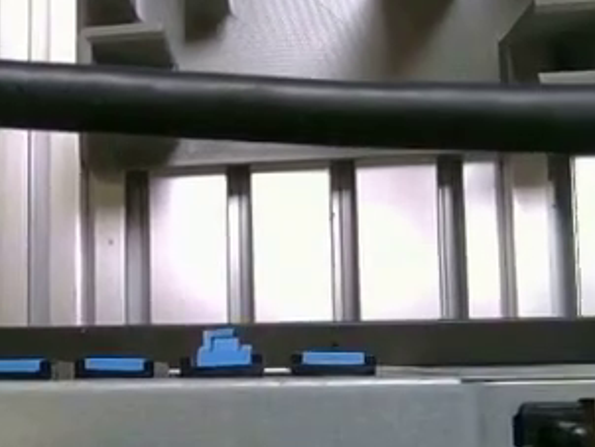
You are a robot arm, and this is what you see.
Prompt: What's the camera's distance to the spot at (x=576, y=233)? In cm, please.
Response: 30.4

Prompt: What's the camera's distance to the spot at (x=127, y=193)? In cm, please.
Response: 30.0

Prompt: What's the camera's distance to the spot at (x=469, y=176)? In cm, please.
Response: 30.7

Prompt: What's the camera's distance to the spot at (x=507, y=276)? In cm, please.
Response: 30.0

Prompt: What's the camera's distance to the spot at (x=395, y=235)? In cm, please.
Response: 30.1

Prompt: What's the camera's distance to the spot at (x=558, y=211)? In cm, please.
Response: 30.6

